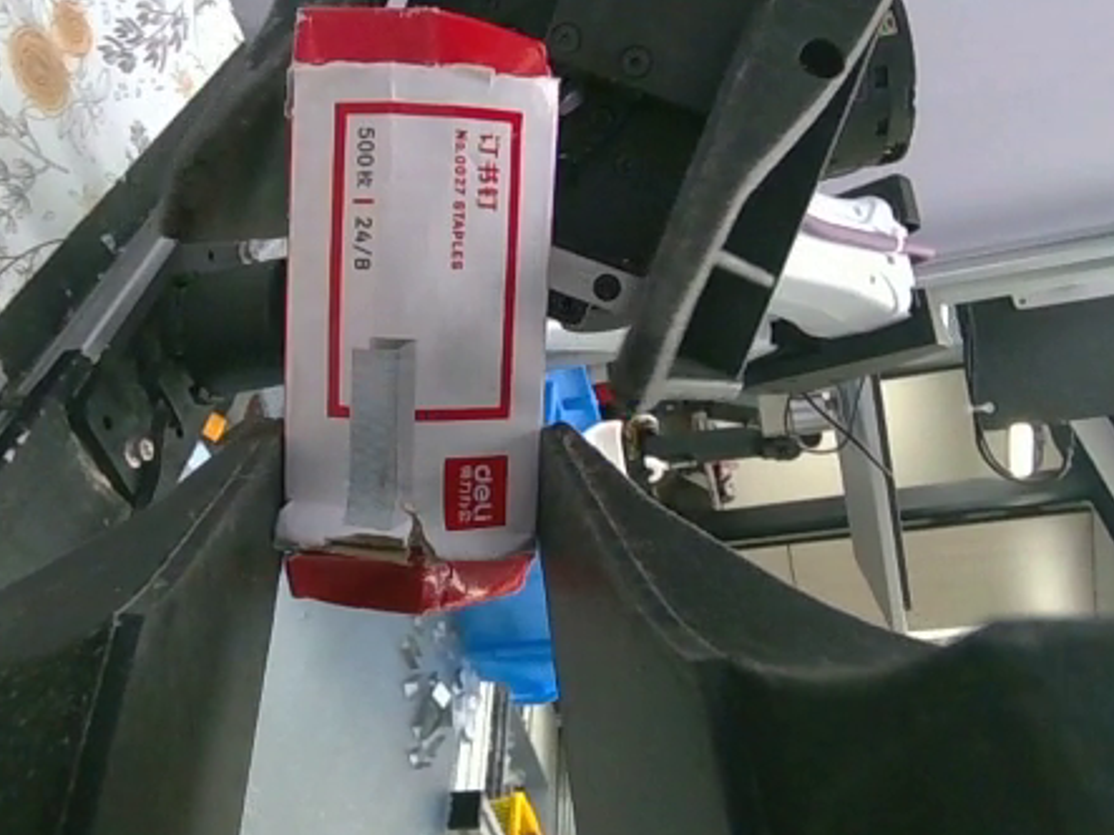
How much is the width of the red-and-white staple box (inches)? About 1.5 in
